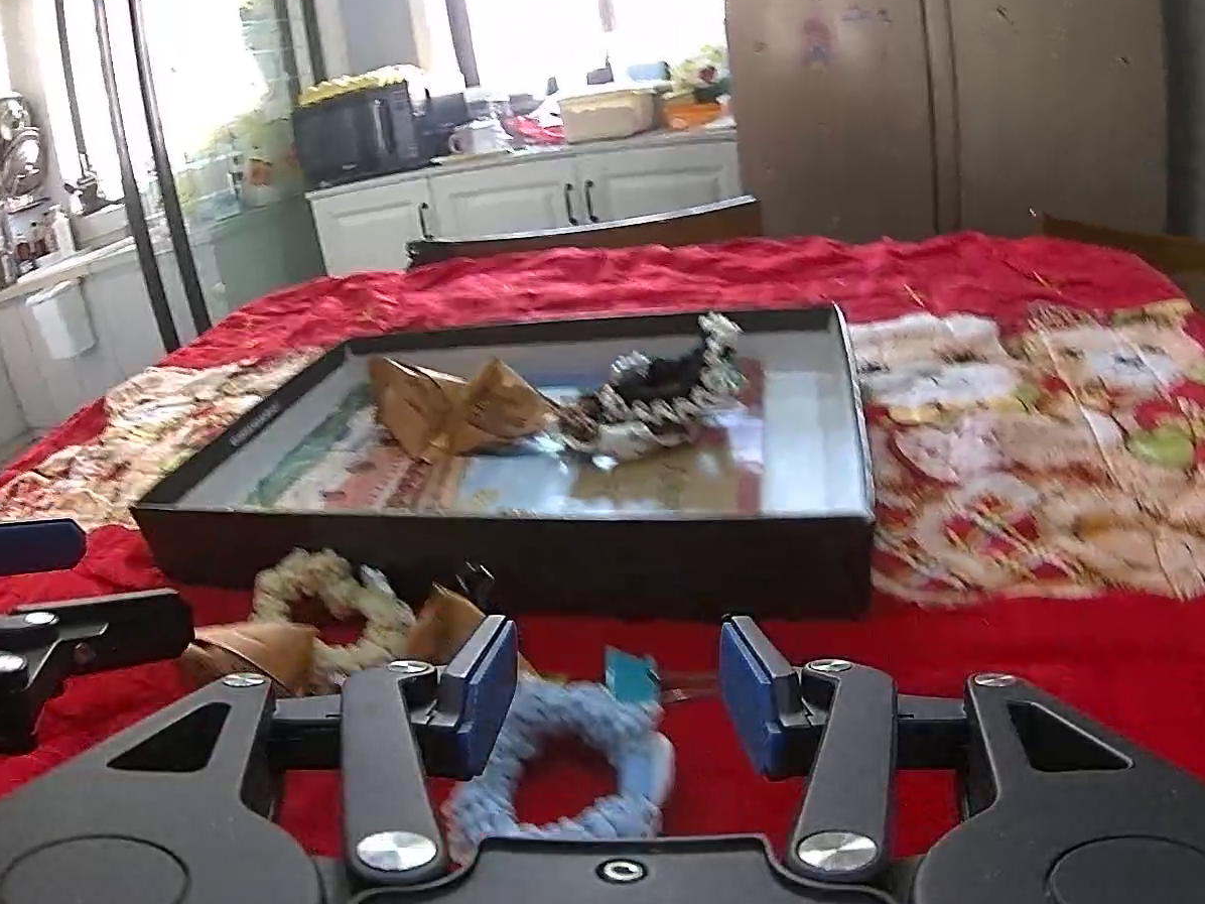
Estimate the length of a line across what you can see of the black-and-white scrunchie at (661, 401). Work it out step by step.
Physical size ≈ 8.8 cm
Opposite edges: (567, 444), (734, 358)
Apparent size = √((734 − 567)² + (444 − 358)²) = 188 px
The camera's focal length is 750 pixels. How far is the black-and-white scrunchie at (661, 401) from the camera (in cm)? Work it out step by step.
Distance from the camera = focal length × physical size ÷ apparent size = 750 × 8.8 ÷ 188 = 35.1 cm
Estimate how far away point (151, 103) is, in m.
1.574
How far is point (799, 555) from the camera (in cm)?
23.1
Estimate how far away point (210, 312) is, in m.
1.955
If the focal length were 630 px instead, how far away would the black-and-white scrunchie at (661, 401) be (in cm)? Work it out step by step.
Distance from the camera = focal length × physical size ÷ apparent size = 630 × 8.8 ÷ 188 = 29.5 cm
